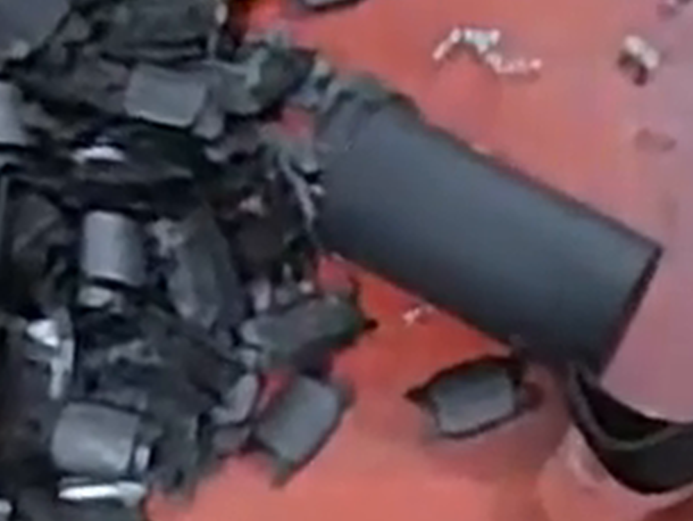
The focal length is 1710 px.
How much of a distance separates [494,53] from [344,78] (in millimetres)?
33

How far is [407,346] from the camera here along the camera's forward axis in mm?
339

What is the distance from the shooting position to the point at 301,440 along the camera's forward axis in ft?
1.091

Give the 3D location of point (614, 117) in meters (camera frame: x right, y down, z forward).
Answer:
(0.057, -0.030, 0.360)

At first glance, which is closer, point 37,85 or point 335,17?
point 37,85

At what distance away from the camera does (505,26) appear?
1.211 feet

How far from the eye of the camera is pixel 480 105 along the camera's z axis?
361 millimetres

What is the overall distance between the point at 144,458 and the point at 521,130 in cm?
10.5

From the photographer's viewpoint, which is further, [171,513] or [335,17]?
[335,17]

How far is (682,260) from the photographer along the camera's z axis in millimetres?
346

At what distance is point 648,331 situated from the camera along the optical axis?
13.41 inches

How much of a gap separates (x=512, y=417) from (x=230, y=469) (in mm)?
55

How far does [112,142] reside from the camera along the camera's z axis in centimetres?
33.9

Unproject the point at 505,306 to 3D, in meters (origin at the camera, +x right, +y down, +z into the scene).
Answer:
(0.030, 0.008, 0.319)

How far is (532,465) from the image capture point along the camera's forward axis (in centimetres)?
32.9

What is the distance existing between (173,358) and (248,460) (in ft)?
0.080

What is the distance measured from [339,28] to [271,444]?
9.5cm

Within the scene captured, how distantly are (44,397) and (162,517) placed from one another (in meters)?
0.033

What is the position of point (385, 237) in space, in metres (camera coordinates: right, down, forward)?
(0.007, -0.004, 0.330)

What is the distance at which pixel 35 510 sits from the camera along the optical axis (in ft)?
1.066
